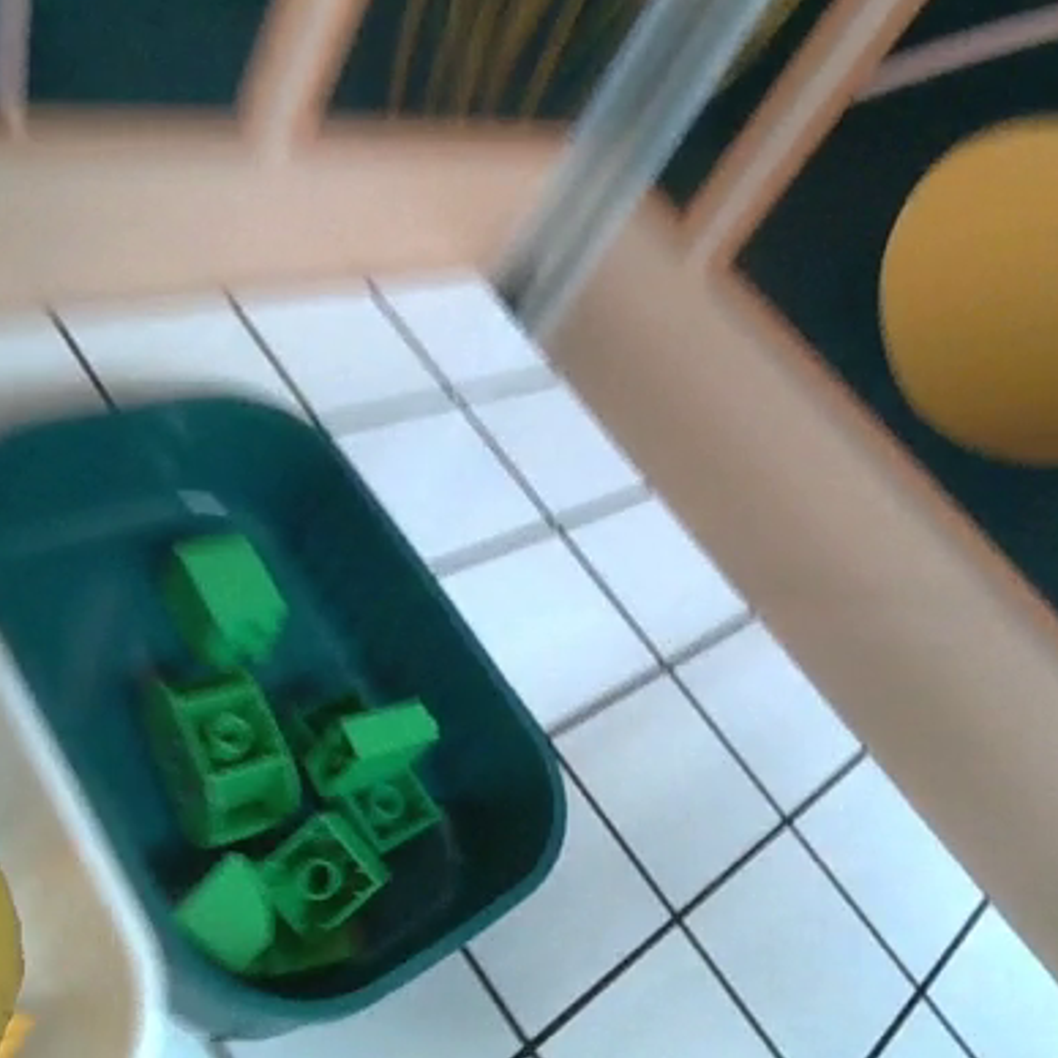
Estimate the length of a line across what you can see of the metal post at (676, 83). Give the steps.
True size ≈ 6.3 cm
Edge pixels: (621, 47), (708, 104)
Size in pixels = sqrt((708 - 621)^2 + (104 - 47)^2) = 104 px
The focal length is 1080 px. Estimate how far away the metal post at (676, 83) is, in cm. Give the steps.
Depth = focal length * true size / size in pixels = 1080 * 6.3 / 104 = 65.4 cm
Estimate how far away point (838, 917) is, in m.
0.528
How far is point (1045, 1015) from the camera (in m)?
0.553
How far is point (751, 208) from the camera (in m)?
0.664
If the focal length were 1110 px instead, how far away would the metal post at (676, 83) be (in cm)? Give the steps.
Depth = focal length * true size / size in pixels = 1110 * 6.3 / 104 = 67.2 cm
